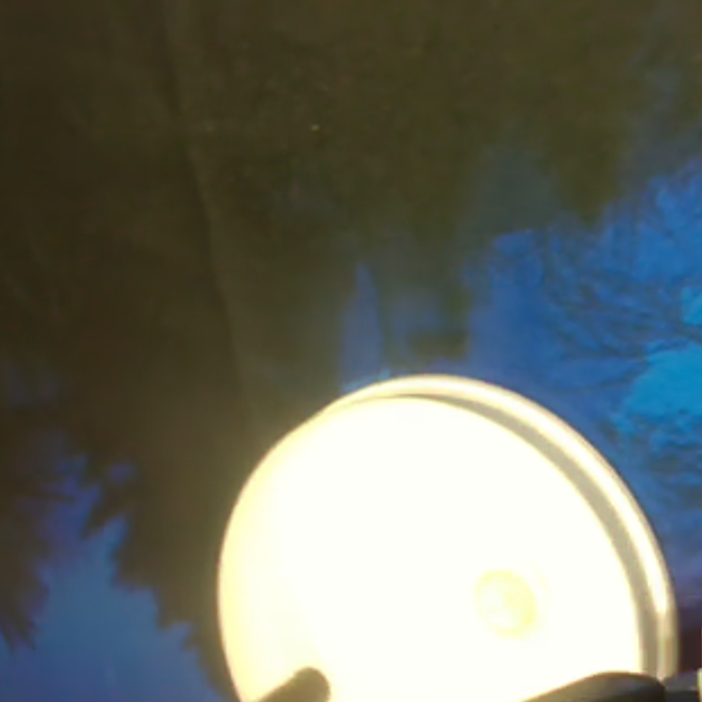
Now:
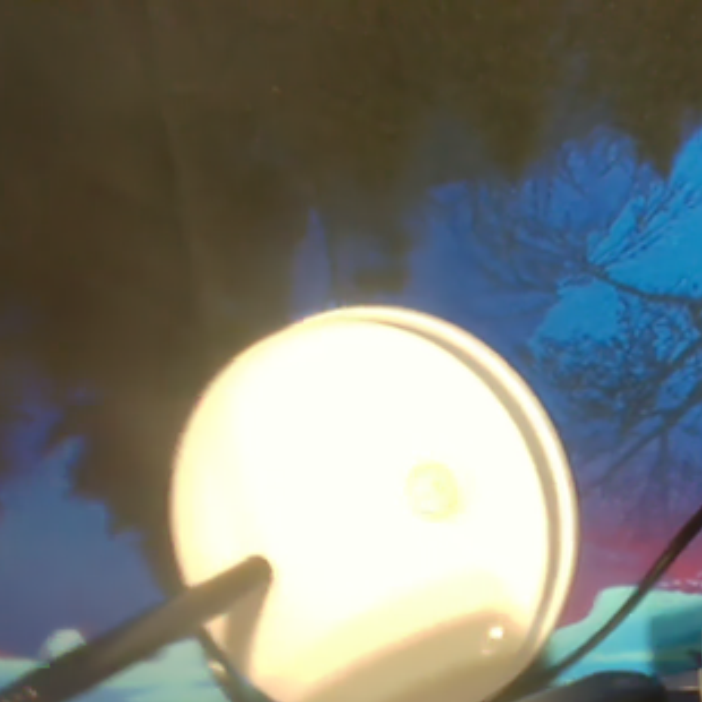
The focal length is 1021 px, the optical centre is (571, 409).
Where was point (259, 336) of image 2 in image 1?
[307, 408]
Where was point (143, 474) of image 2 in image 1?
[189, 559]
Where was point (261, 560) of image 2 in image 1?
[316, 673]
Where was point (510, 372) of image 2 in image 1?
[592, 454]
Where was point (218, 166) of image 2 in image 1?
[254, 216]
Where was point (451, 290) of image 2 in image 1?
[522, 357]
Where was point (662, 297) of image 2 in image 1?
out of view
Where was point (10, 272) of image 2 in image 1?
[38, 337]
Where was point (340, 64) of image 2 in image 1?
[385, 95]
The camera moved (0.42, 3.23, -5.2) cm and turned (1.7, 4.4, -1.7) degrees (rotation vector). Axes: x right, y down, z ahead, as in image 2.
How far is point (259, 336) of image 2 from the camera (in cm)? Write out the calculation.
Match in image 1: (307, 408)
Lens distortion: small
Without the rotation = (307, 408) rotated by (-1.7, -4.4, 1.7) degrees = (221, 429)
Parallax in y = 429 - 336 = 93 px
Pixels from centre = 429 - 409 = 20 px
Depth = (focal length * move down - pixels from centre * move ahead) / parallax = (1021 * 3.23 - 20 * (-5.2)) / 93 = (3297.83 - (-104)) / 93 = 3401.83 / 93 = 36.6 cm
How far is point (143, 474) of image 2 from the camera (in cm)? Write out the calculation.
Match in image 1: (189, 559)
Lens distortion: small
Without the rotation = (189, 559) rotated by (-1.7, -4.4, 1.7) degrees = (90, 583)
Parallax in y = 583 - 474 = 109 px
Pixels from centre = 583 - 409 = 174 px
Depth = (focal length * move down - pixels from centre * move ahead) / parallax = (1021 * 3.23 - 174 * (-5.2)) / 109 = (3297.83 - (-904.8)) / 109 = 4202.63 / 109 = 38.6 cm
